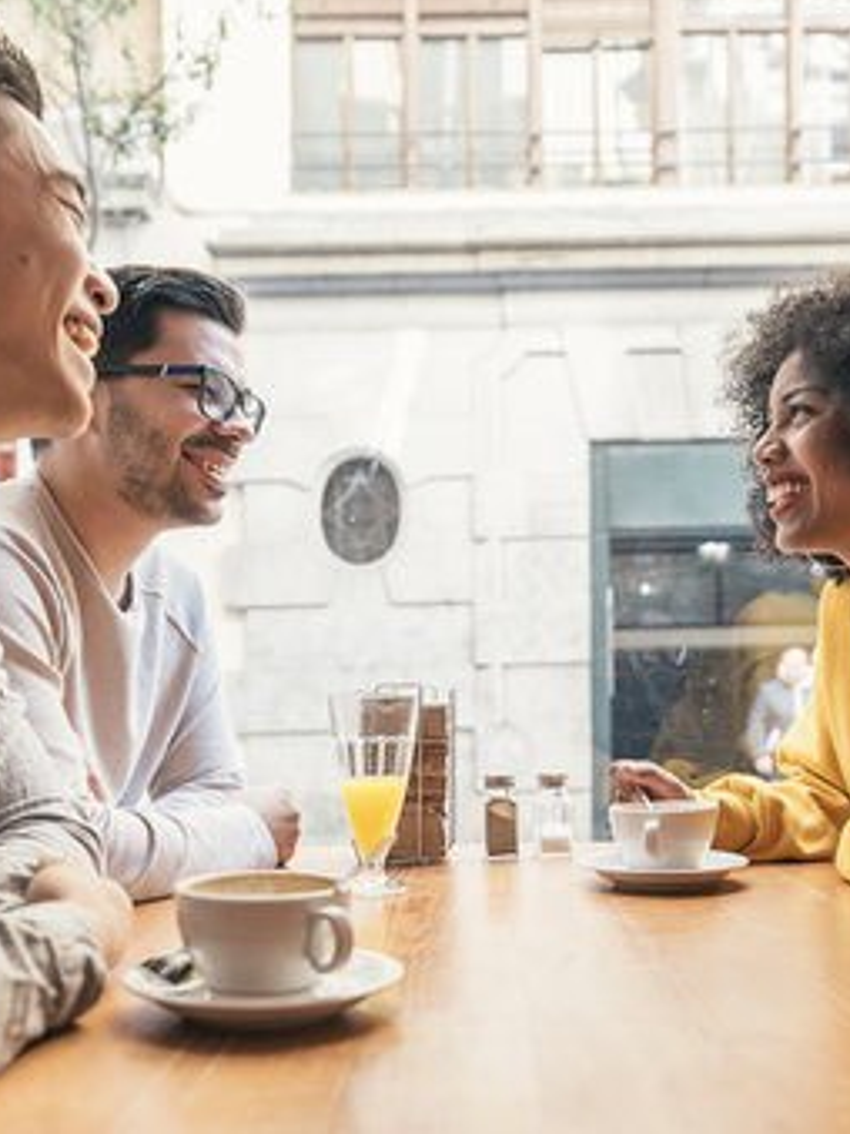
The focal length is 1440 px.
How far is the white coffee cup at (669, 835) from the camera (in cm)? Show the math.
Opposite edges: (609, 828), (716, 824)
Physical span ≈ 10.0 cm
Span in the image = √((716 − 609)² + (828 − 824)²) = 107 px
Distance from the camera = focal length × physical span / span in the image = 1440 × 10.0 / 107 = 134.6 cm
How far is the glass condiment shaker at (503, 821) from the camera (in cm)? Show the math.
Opposite edges: (499, 774), (501, 858)
Physical span ≈ 9.3 cm
Span in the image = √((501 − 499)² + (858 − 774)²) = 84 px
Distance from the camera = focal length × physical span / span in the image = 1440 × 9.3 / 84 = 159.4 cm
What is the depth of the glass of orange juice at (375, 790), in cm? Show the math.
Opposite edges: (377, 686), (377, 894)
Physical span ≈ 19.4 cm
Span in the image = 894 − 686 = 208 px
Distance from the camera = focal length × physical span / span in the image = 1440 × 19.4 / 208 = 134.3 cm
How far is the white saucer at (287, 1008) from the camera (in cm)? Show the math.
Opposite edges: (123, 987), (404, 969)
Physical span ≈ 15.8 cm
Span in the image = √((404 − 123)² + (987 − 969)²) = 282 px
Distance from the camera = focal length × physical span / span in the image = 1440 × 15.8 / 282 = 80.7 cm
